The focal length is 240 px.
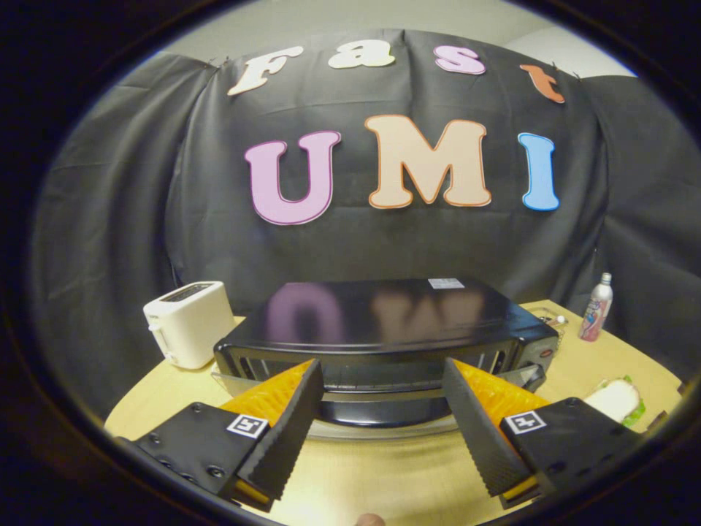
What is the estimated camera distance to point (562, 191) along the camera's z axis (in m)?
0.54

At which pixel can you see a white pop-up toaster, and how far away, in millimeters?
(188, 321), 369 millimeters

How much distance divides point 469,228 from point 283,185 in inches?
21.63

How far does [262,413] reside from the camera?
79 millimetres

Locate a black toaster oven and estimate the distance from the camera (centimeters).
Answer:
(381,317), 23.6 centimeters

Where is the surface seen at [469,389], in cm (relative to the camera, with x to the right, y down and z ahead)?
(5.5, 7.0, 8.9)

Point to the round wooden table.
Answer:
[381,482]

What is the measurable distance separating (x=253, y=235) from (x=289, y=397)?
664mm

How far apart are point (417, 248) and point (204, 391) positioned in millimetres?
645

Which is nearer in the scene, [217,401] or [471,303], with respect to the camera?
[471,303]

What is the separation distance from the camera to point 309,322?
0.769ft

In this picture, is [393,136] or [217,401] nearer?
[217,401]

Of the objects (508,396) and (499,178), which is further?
(499,178)

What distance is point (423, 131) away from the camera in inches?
21.80

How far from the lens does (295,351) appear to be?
0.18m

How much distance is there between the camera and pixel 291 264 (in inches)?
27.22

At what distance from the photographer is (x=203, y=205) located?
2.214 feet

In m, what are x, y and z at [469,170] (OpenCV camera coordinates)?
(0.323, -0.306, 0.569)

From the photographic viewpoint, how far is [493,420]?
0.06 m

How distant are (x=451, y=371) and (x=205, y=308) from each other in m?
0.48
